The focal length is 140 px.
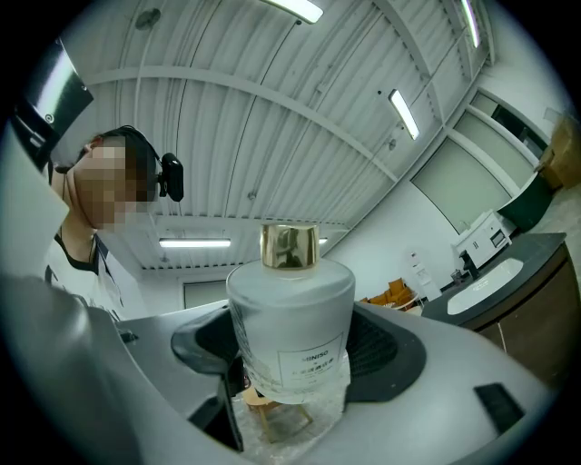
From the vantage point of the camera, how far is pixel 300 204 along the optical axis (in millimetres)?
2759

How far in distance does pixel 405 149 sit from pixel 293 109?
9.316 feet

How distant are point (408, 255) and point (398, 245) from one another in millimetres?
450

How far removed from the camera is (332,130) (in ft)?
4.84

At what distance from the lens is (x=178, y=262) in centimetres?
273.9

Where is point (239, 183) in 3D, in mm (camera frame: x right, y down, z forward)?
(-781, -745, 1880)

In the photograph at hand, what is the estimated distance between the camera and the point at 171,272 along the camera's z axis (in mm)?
2822

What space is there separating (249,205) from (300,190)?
3.112 feet

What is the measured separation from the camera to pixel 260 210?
246.4cm

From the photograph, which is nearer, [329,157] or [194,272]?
[329,157]

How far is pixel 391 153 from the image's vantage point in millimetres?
2296

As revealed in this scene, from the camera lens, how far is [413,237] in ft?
8.80

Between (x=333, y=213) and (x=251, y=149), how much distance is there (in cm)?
253.5

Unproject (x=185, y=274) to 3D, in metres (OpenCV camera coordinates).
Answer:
(-2.864, 1.084, 3.067)

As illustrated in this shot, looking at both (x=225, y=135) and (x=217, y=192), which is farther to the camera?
(x=217, y=192)

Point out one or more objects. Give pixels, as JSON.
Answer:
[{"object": "frosted clear bottle", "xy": [291, 331]}]

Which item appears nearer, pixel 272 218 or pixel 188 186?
pixel 188 186

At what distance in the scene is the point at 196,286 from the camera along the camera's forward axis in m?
3.17
